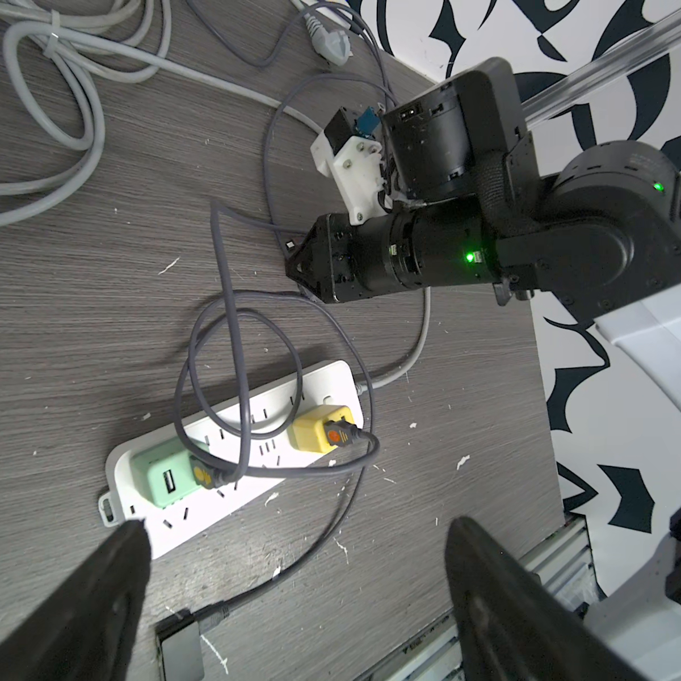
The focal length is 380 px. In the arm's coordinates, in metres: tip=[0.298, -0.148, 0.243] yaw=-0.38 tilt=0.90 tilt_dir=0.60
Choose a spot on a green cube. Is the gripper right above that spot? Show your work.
Green cube: at (163, 480)
Going straight down, the gripper lands at: (119, 472)
Gap right in the picture ≈ 0.016 m
Gap up in the picture ≈ -0.002 m
Picture right, in the arm's axes = (cos(yaw), sin(yaw)) = (cos(-0.38), sin(-0.38)) = (0.929, -0.371)
Picture up, in the arm's axes = (-sin(yaw), cos(yaw)) = (0.371, 0.929)
Move = gap right × picture right + gap up × picture up = 0.016 × (0.929, -0.371) + (-0.002) × (0.371, 0.929) = (0.014, -0.008) m
New position = tip + move = (0.298, -0.148) + (0.014, -0.008) = (0.312, -0.156) m
Distance to move = √(0.014² + (-0.008)²) = 0.016 m
Lined up (within 0.02 m)? 0.016 < 0.02, so yes
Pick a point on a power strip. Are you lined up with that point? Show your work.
Power strip: at (326, 377)
Going straight down, the gripper lands at: (119, 472)
Gap right in the picture ≈ 0.178 m
Gap up in the picture ≈ 0.070 m
Picture right, in the arm's axes = (cos(yaw), sin(yaw)) = (cos(-0.38), sin(-0.38)) = (0.929, -0.371)
Picture up, in the arm's axes = (-sin(yaw), cos(yaw)) = (0.371, 0.929)
Move = gap right × picture right + gap up × picture up = 0.178 × (0.929, -0.371) + 0.070 × (0.371, 0.929) = (0.191, -0.001) m
New position = tip + move = (0.298, -0.148) + (0.191, -0.001) = (0.489, -0.149) m
Distance to move = √(0.191² + (-0.001)²) = 0.191 m
Lined up (within 0.02 m)? 0.191 ≥ 0.02, so no
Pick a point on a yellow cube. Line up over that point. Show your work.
Yellow cube: at (316, 437)
Going straight down, the gripper lands at: (119, 472)
Gap right in the picture ≈ 0.135 m
Gap up in the picture ≈ 0.020 m
Picture right, in the arm's axes = (cos(yaw), sin(yaw)) = (cos(-0.38), sin(-0.38)) = (0.929, -0.371)
Picture up, in the arm's axes = (-sin(yaw), cos(yaw)) = (0.371, 0.929)
Move = gap right × picture right + gap up × picture up = 0.135 × (0.929, -0.371) + 0.020 × (0.371, 0.929) = (0.133, -0.032) m
New position = tip + move = (0.298, -0.148) + (0.133, -0.032) = (0.431, -0.180) m
Distance to move = √(0.133² + (-0.032)²) = 0.137 m
Lined up before the move (within 0.02 m)? 0.137 ≥ 0.02, so no
